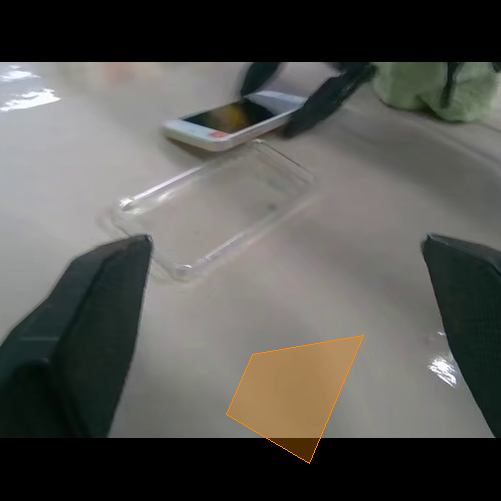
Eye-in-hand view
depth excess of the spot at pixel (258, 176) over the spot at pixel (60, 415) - 17.8 cm
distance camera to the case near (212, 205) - 21.4 cm
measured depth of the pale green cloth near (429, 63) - 31.9 cm
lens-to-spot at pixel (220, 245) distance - 19.3 cm
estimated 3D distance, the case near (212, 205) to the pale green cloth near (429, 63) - 24.2 cm
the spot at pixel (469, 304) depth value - 7.9 cm
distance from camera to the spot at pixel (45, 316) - 6.2 cm
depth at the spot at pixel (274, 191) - 23.2 cm
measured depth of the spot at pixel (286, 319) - 16.5 cm
